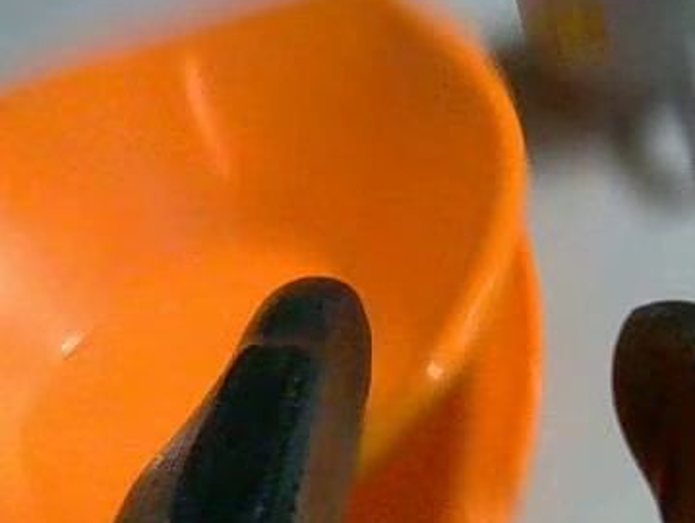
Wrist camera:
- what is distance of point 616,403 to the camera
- 9.7 centimetres
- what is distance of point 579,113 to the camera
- 22.0 centimetres
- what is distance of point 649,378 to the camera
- 8.7 centimetres
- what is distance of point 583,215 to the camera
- 19.4 centimetres
